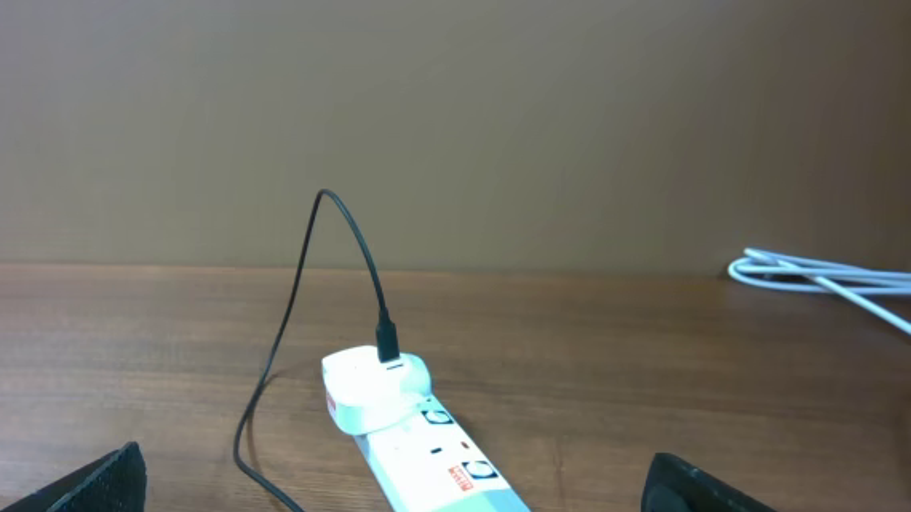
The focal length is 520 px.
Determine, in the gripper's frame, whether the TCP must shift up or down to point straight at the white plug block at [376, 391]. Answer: Down.
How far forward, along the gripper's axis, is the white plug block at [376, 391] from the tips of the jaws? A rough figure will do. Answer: 8 in.
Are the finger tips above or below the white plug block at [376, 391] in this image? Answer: Below.
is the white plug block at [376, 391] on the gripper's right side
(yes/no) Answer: No.
